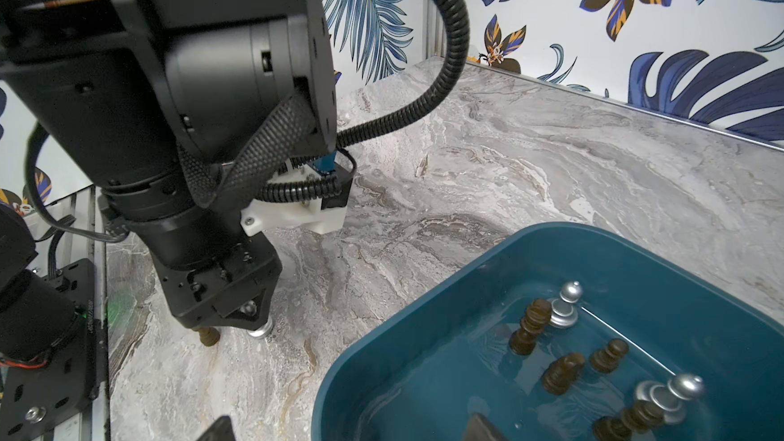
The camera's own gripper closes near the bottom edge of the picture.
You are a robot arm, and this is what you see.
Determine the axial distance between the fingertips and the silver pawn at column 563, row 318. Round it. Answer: Roughly 5 in
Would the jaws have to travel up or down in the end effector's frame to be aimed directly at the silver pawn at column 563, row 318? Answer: Down
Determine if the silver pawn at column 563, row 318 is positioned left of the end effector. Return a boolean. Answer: False
